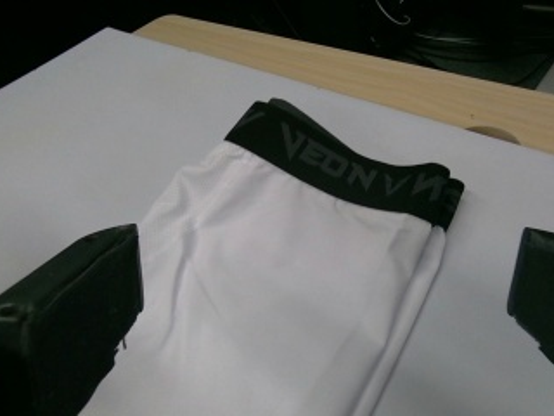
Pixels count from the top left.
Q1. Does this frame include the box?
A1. No

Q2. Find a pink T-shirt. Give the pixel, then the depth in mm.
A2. I can't see the pink T-shirt here.

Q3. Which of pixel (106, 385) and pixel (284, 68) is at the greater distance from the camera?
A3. Pixel (284, 68)

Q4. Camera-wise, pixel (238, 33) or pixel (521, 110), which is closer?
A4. Pixel (521, 110)

